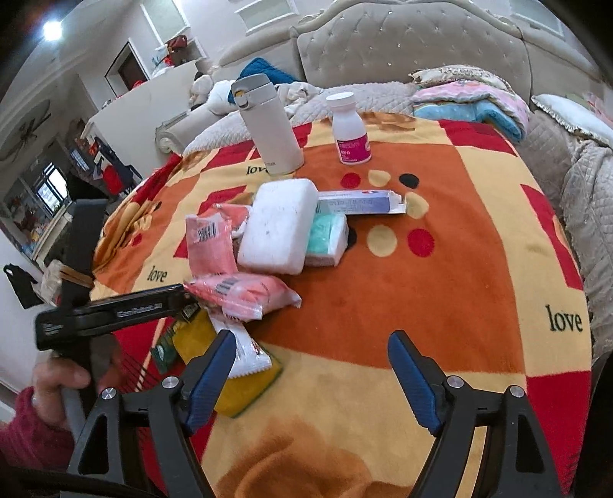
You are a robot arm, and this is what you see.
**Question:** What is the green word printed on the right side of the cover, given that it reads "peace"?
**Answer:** It reads "love", not "peace".

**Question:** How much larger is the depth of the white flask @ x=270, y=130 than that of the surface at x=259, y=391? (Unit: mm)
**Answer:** Close to 134 mm.

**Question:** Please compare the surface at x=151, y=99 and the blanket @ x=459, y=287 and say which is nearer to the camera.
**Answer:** The blanket @ x=459, y=287 sits closer.

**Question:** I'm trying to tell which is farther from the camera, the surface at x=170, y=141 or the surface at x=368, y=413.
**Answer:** That's the surface at x=170, y=141.

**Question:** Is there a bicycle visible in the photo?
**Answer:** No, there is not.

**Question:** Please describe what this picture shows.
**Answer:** The picture shows a room in which assorted bottles and packages rest on a patterned orange, red and yellow cover, with gripper jaws in the foreground and a tufted headboard behind.

